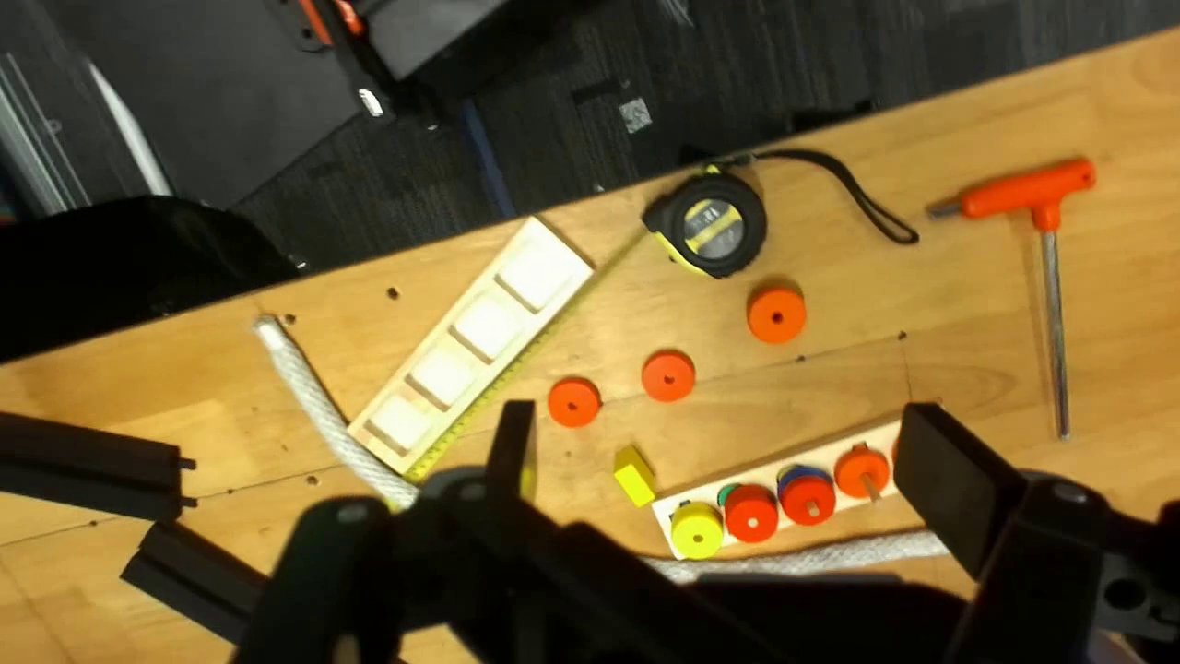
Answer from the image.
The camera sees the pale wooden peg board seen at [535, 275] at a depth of 18.0in.
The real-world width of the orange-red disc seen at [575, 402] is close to 1.5in.
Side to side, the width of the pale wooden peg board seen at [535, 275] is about 2.2in.
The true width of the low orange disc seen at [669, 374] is 1.4in.
